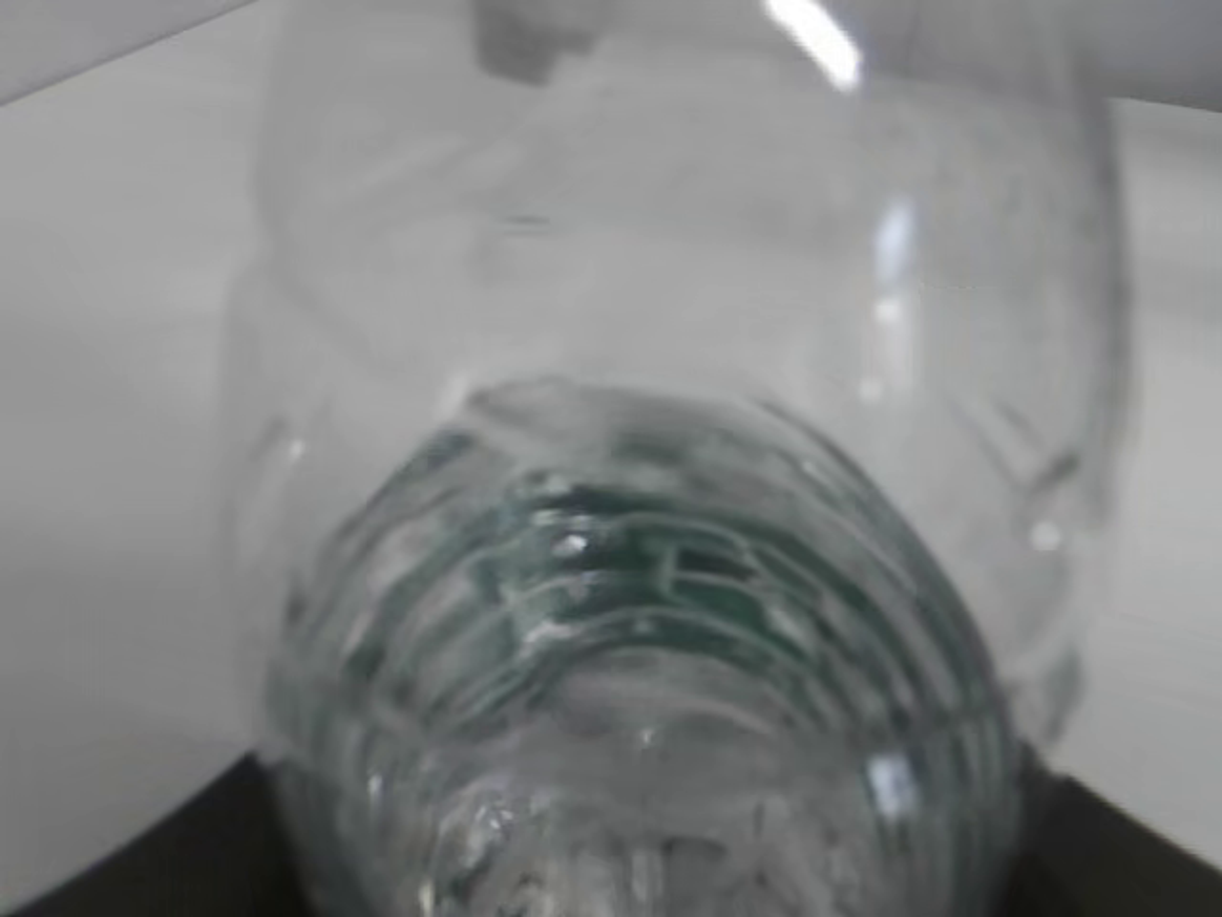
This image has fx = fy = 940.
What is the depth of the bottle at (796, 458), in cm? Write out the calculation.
Real size ≈ 23.9 cm
Edges: (226, 458), (1116, 458)
Size in the image = 1116 - 226 = 890 px
Distance = focal length × real size / size in the image = 940 × 23.9 / 890 = 25.2 cm
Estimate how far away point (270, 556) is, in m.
0.21
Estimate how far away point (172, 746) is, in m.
0.17
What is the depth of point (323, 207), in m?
0.34
